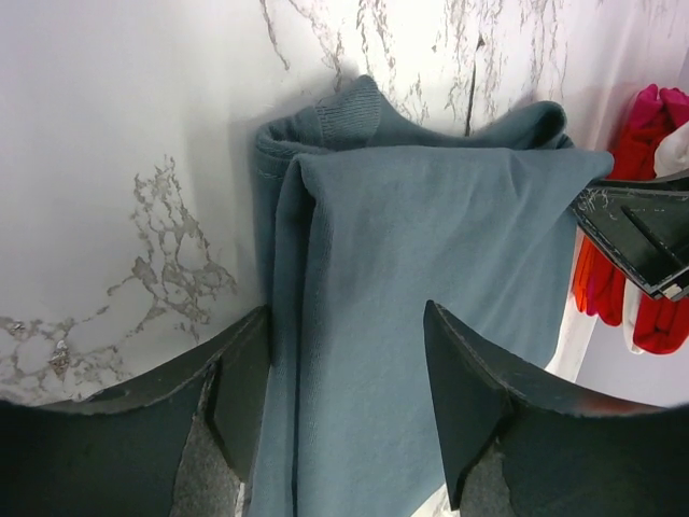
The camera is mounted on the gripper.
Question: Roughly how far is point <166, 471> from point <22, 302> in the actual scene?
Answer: Best guess: 6.1 cm.

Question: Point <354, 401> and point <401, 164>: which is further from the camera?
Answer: Point <354, 401> sits farther back.

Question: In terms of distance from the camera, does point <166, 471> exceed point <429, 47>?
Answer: nope

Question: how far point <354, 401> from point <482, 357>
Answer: I'd say 9.6 cm.

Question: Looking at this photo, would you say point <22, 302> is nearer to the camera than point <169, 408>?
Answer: nope

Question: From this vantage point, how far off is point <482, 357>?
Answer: It's roughly 9.5 cm from the lens.

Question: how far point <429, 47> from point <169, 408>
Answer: About 16.3 cm, straight-line.

